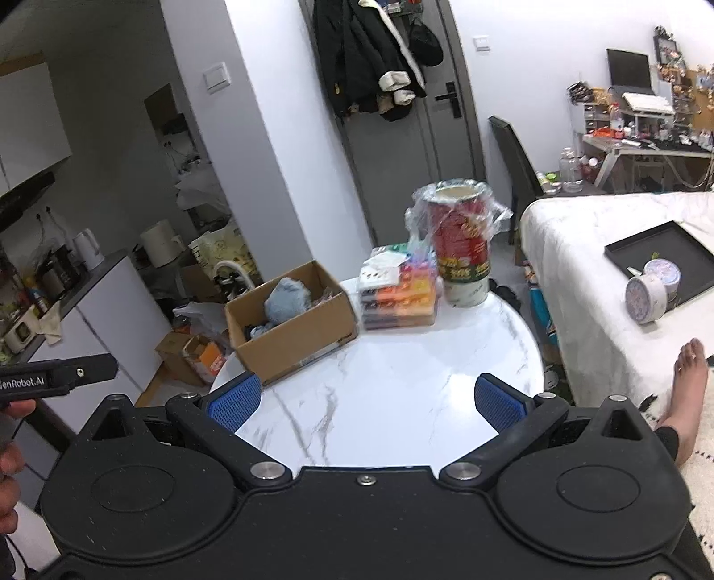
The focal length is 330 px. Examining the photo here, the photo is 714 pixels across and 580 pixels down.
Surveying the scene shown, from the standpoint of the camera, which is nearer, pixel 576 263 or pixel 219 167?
pixel 576 263

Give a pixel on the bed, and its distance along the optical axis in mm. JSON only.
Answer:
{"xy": [580, 277], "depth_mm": 919}

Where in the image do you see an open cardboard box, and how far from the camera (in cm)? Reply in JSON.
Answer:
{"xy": [308, 330], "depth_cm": 52.8}

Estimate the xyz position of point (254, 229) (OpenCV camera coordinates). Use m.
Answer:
(-0.422, -0.246, 1.184)

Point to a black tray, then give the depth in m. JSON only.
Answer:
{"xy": [645, 247], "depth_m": 0.882}

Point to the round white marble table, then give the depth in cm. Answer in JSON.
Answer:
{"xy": [402, 393], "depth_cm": 46.7}

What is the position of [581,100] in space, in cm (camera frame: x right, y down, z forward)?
(120.1, -109.0, 133.7)

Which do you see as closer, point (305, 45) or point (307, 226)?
point (307, 226)

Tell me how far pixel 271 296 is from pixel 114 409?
0.542m

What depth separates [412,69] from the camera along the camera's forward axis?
1.368 meters

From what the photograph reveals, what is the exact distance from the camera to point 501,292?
158.8 cm

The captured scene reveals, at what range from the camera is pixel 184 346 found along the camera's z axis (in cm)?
150.5

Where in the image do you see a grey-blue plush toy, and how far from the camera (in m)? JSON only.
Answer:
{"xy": [286, 300], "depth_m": 0.588}

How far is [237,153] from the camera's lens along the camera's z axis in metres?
1.010

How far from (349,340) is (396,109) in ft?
4.836

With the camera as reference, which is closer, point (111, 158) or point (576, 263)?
point (576, 263)

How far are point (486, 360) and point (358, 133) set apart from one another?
169.6cm

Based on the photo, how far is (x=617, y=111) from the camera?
109.9 centimetres

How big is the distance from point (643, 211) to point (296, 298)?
1.501 m

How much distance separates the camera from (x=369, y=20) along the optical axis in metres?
1.213

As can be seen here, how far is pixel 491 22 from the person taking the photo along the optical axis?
126.5 cm

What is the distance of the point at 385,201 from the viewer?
2044 millimetres
